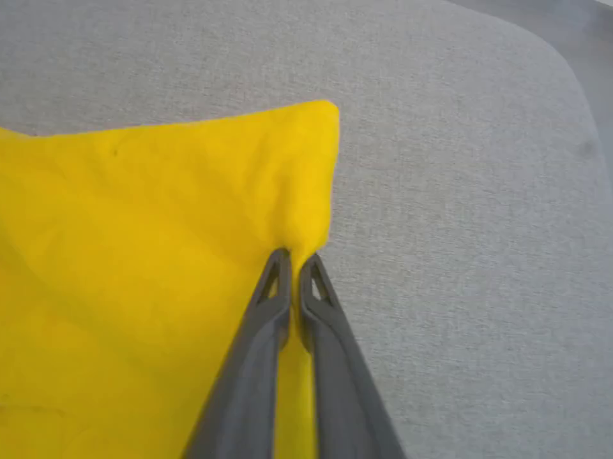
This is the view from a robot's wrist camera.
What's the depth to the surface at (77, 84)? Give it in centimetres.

~18.5 cm

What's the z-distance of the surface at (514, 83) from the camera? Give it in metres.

~0.279 m

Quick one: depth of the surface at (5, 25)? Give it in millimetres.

~188 mm

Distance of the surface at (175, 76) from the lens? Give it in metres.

~0.201 m

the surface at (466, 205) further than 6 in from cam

yes

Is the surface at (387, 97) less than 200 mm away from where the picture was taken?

no

